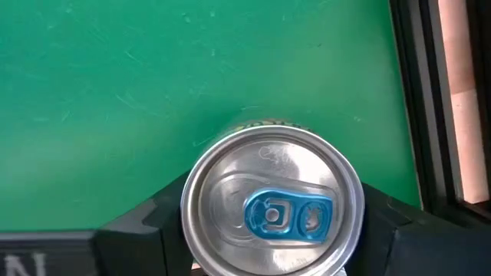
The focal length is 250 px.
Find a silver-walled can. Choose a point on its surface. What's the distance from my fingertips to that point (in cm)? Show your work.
Where the fingertips would meet: at (269, 181), depth ~ 10.9 cm
Silver-walled can: at (273, 200), depth ~ 7.0 cm
Ahead = object depth - fingertip depth = 7.0 - 10.9 = -3.9 cm
Right of the fingertips ~ -0.3 cm
Down from the fingertips ~ -0.1 cm
Distance = sqrt(ahead**2 + right**2 + down**2) = sqrt((-3.9)**2 + (-0.3)**2 + (-0.1)**2) = 3.9 cm
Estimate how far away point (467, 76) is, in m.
0.203
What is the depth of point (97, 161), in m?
0.219
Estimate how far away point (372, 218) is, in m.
0.067
